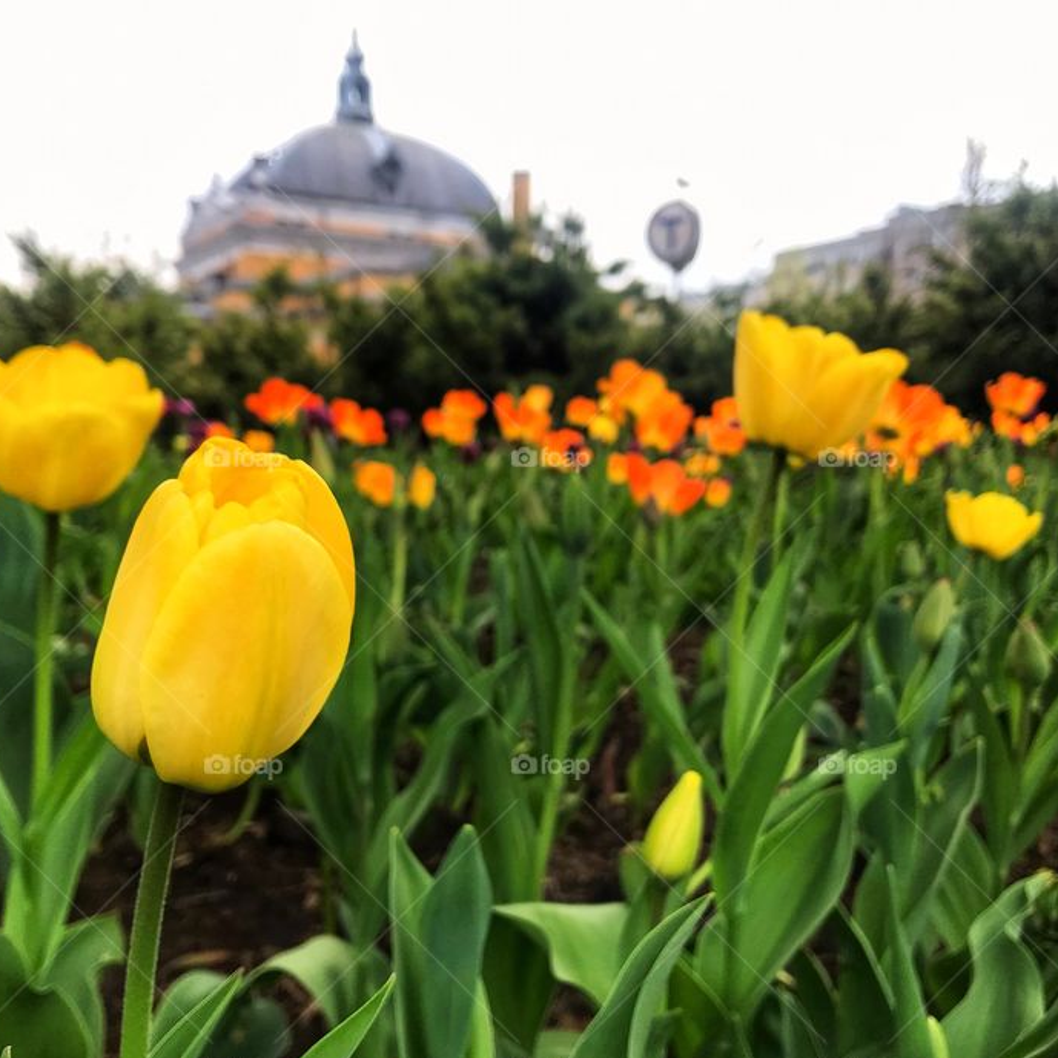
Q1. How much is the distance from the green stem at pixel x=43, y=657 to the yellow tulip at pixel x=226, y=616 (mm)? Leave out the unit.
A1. 212

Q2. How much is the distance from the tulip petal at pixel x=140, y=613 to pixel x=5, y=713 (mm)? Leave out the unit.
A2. 308

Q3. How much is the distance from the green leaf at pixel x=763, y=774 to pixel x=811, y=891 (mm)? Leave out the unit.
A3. 42

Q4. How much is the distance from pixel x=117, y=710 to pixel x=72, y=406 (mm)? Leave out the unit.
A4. 196

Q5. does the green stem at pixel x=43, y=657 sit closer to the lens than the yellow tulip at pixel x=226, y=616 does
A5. no

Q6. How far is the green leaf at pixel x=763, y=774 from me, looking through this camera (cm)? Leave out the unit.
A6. 40.9

